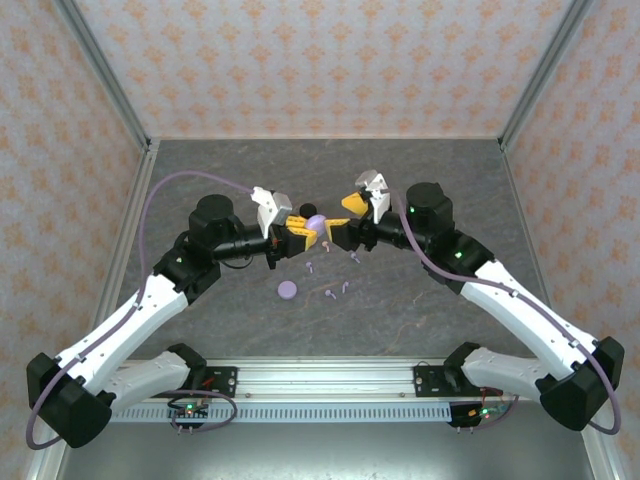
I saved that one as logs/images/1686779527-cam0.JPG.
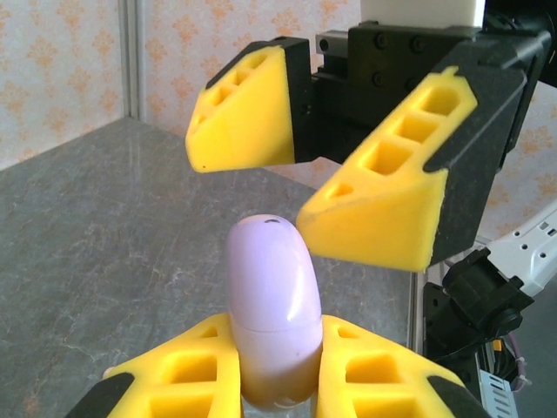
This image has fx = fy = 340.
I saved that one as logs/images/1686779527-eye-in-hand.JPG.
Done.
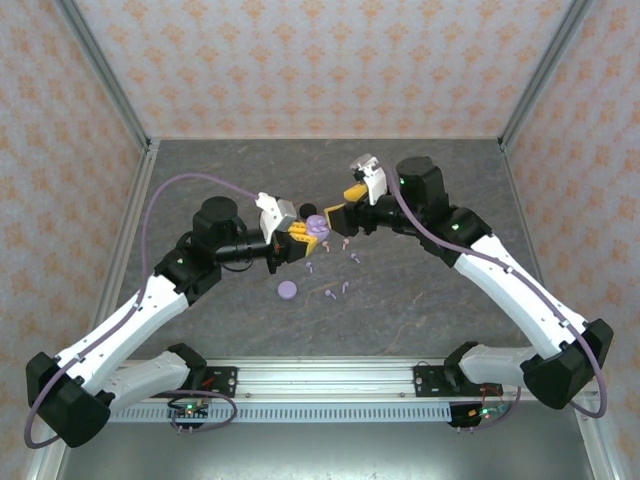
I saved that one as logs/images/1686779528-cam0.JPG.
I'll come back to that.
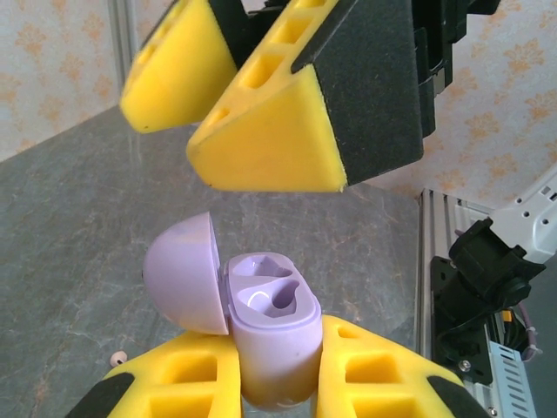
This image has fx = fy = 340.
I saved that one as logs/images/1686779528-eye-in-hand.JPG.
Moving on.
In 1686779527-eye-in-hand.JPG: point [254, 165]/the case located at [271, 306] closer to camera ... the case located at [271, 306]
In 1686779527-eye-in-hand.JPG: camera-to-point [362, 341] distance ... 7.2 centimetres
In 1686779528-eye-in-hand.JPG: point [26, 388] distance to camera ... 32.7 centimetres
